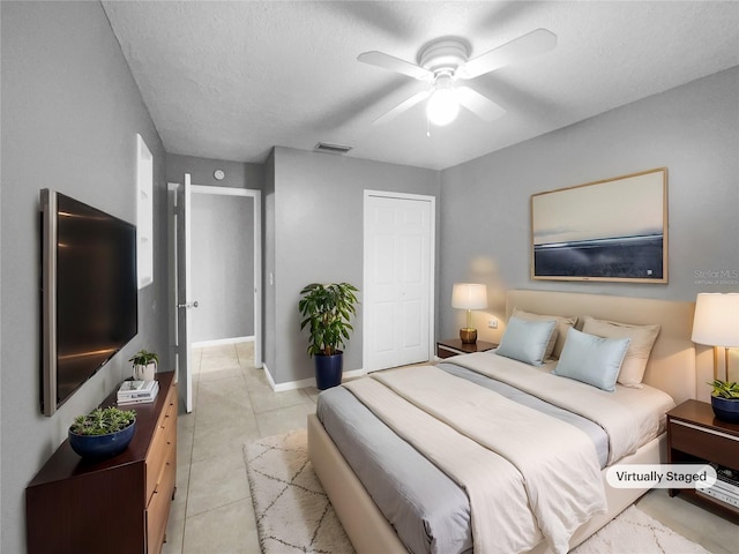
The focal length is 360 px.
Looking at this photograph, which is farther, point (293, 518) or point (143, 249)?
point (143, 249)

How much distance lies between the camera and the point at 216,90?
2.57 m

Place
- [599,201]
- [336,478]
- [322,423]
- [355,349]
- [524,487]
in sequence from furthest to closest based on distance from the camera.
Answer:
[355,349], [599,201], [322,423], [336,478], [524,487]

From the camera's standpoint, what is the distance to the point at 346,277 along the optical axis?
427 cm

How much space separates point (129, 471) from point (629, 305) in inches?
128

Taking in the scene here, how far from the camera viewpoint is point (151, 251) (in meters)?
2.96

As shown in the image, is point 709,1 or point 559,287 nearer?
point 709,1

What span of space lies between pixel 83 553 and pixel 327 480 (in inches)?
47.9

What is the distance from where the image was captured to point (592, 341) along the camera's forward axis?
101 inches

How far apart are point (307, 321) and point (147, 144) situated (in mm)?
2131

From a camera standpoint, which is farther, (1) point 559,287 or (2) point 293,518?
(1) point 559,287

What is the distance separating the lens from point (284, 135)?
137 inches

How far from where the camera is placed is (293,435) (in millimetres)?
2941

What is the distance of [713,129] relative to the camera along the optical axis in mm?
2389

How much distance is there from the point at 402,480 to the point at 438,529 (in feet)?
0.79

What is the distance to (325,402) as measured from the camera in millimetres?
2379

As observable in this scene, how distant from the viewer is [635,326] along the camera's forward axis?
2666 mm

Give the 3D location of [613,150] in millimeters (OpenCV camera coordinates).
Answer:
(2013, -1042, 2932)

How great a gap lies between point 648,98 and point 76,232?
144 inches

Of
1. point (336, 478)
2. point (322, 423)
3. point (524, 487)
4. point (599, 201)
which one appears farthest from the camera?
point (599, 201)

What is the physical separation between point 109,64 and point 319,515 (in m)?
2.70

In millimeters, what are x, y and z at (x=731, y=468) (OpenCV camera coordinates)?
(1969, 1040, 1935)

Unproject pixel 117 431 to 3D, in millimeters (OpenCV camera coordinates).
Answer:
(-898, 549, 1266)
